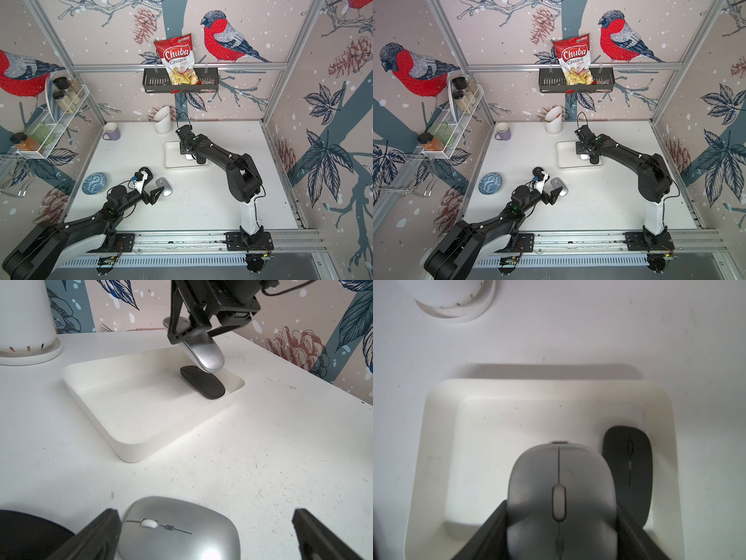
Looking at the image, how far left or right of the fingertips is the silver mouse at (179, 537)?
left by 2.5 cm
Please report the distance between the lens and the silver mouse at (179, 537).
15.6 cm
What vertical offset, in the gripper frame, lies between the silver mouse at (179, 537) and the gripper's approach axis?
down by 7.2 cm
